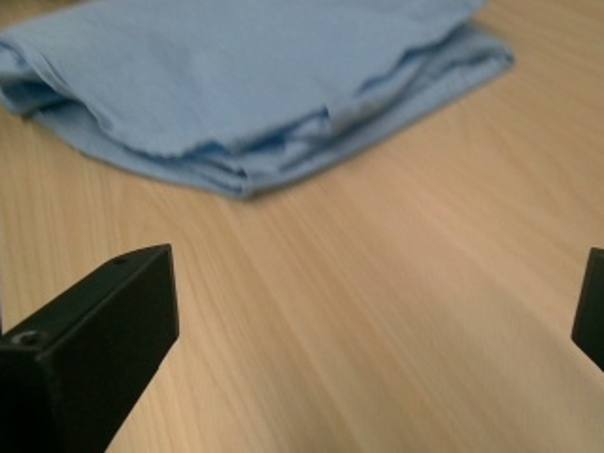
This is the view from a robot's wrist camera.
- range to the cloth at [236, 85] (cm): 28.2
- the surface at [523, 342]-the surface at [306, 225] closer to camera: surface at [523, 342]
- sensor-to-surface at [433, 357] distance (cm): 15.1
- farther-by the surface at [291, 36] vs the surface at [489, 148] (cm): 10.1
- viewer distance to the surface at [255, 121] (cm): 25.3
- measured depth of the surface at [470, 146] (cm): 21.4
